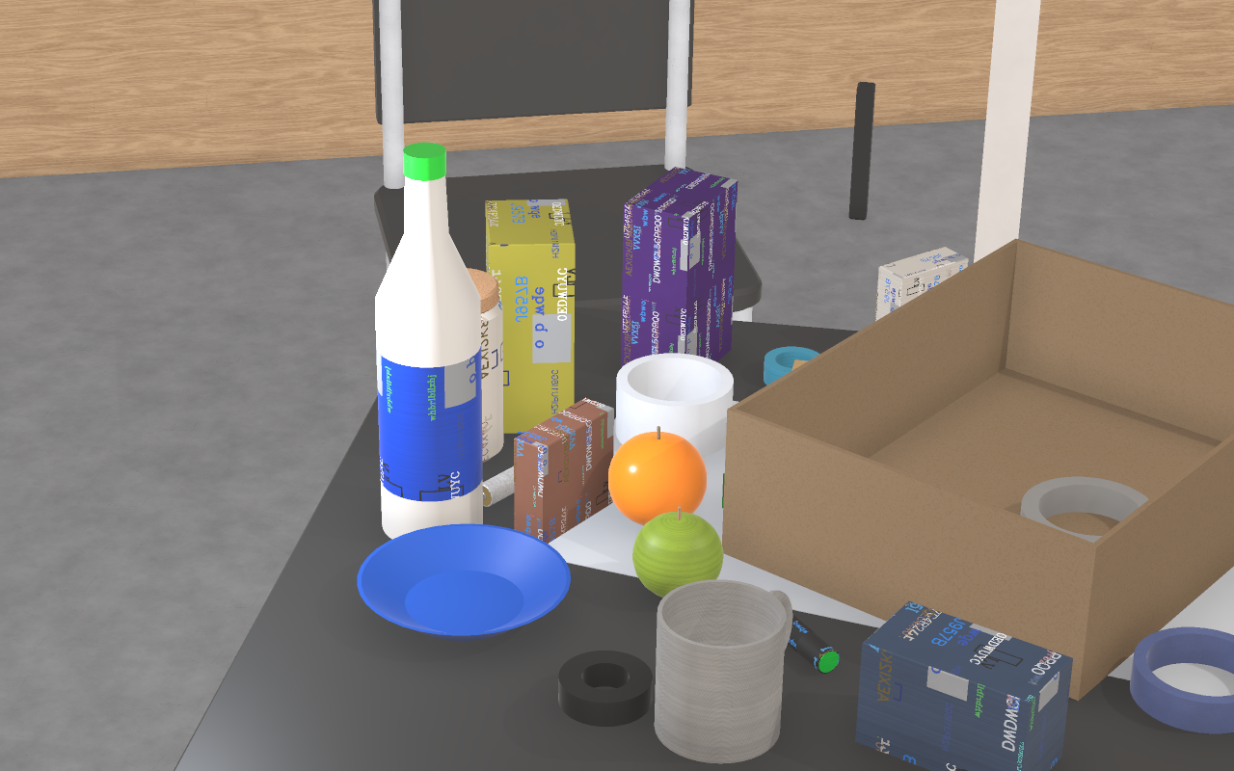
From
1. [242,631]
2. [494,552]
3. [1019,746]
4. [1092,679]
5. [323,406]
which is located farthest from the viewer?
[323,406]

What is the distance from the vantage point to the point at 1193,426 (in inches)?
80.46

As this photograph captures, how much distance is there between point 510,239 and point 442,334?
0.194 m

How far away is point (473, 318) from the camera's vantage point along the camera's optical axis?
5.933ft

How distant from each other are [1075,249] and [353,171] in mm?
1300

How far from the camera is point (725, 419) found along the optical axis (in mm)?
2006

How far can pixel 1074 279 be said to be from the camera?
2.067 meters

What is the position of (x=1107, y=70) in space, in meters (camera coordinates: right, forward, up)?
(0.945, 4.876, 0.607)

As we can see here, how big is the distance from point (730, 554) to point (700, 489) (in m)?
0.054

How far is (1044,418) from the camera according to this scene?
206.2cm

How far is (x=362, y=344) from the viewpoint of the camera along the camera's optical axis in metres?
3.961

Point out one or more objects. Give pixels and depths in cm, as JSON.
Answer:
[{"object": "mug", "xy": [720, 681], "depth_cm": 160.8}]

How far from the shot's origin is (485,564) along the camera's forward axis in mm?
1839

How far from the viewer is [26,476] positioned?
11.716ft

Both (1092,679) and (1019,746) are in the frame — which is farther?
(1092,679)

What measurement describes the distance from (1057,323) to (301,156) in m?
2.733

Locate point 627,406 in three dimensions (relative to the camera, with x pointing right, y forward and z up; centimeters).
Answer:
(0.8, 199.7, -1.6)

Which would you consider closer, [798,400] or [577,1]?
[798,400]
